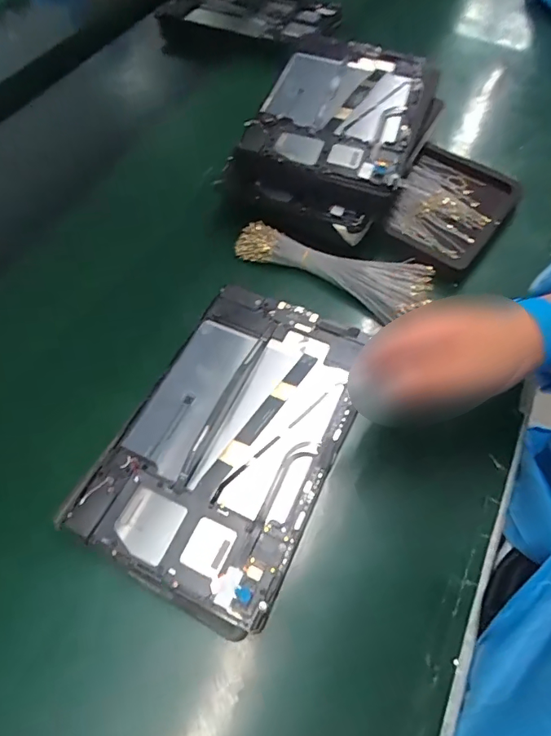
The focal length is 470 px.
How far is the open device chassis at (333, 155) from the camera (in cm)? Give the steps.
Edges: (380, 46), (285, 225)
Actual size ≈ 21.7 cm
Size in the image = √((380 - 285)² + (225 - 46)²) = 203 px
Depth = focal length · actual size / size in the image = 470 · 21.7 / 203 = 50.2 cm
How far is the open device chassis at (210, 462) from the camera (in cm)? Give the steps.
Edges: (323, 319), (149, 589)
Actual size ≈ 24.1 cm
Size in the image = √((323 - 149)² + (589 - 319)²) = 321 px
Depth = focal length · actual size / size in the image = 470 · 24.1 / 321 = 35.3 cm
